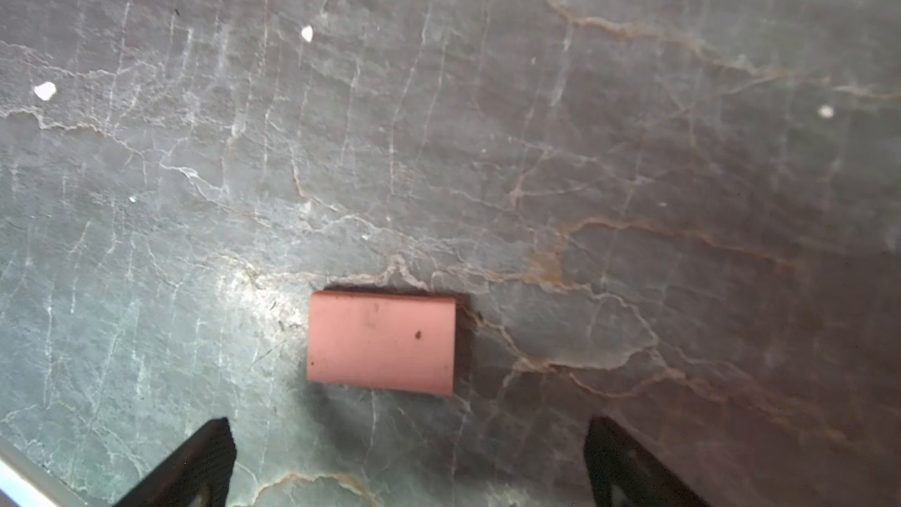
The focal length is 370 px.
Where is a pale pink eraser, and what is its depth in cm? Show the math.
Pixel: (379, 340)
Edges: (308, 338), (454, 346)
Size in pixels = √((454 - 308)² + (346 - 338)²) = 146 px
Actual size ≈ 4.3 cm
Distance from the camera = focal length · actual size / size in pixels = 370 · 4.3 / 146 = 10.9 cm
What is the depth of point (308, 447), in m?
0.123
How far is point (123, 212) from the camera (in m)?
0.133
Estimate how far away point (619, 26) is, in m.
0.112
